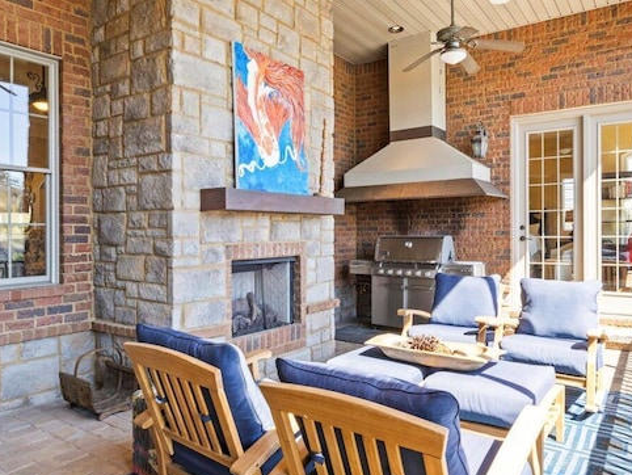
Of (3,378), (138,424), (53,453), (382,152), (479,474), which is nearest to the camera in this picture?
(479,474)

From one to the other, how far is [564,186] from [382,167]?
87.3 inches

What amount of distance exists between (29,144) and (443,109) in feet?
15.5

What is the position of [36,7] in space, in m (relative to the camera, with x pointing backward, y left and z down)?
(-3.74, 2.06, -1.71)

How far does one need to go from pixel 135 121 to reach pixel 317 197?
5.29 feet

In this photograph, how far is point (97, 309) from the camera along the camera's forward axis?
406cm

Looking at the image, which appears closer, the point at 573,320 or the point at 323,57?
the point at 573,320

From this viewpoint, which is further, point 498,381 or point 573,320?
point 573,320

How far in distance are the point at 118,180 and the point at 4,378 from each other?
5.23ft

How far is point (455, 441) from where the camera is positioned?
135 centimetres

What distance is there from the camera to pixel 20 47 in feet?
12.1

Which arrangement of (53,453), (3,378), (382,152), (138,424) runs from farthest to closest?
(382,152), (3,378), (53,453), (138,424)

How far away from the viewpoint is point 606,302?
17.9 feet

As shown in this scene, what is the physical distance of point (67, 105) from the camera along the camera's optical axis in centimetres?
393

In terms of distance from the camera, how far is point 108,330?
3.89m

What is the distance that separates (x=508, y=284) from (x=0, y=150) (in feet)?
17.5

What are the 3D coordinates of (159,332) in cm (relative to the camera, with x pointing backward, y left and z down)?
(-217, 67, 41)

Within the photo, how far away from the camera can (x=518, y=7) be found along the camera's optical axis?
207 inches

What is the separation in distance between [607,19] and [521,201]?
2.22 m

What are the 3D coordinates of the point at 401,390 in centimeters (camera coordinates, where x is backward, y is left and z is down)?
(-137, -24, 43)

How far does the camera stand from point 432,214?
21.4 ft

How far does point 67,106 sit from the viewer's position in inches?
155
